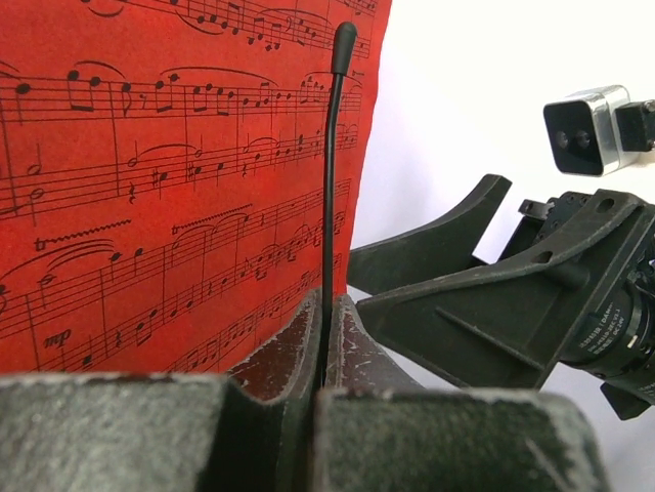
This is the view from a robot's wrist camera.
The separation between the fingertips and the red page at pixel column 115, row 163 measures 80 mm.
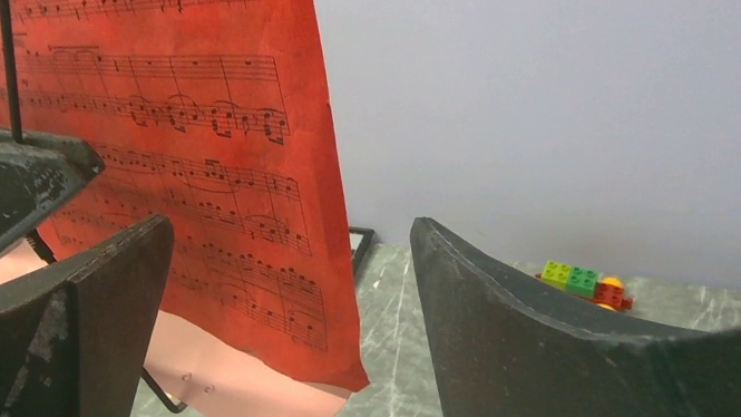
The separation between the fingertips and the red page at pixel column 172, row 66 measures 62 mm.
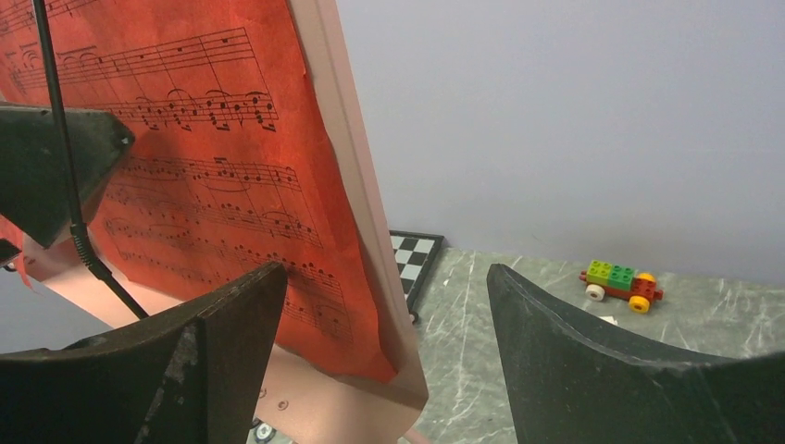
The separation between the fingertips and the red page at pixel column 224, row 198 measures 63 mm.
